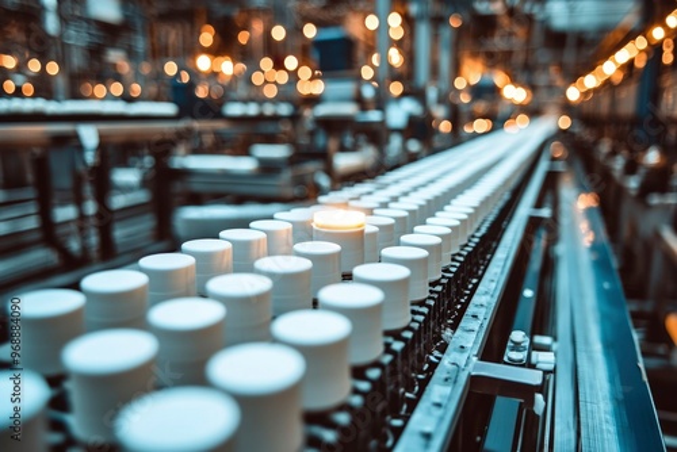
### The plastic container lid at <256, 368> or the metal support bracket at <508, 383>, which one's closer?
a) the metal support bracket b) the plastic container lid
b

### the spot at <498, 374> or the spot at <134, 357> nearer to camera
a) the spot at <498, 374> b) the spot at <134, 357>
b

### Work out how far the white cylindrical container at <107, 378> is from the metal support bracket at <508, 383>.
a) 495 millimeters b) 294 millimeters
b

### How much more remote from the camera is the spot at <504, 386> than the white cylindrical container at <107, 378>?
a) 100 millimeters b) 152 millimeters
b

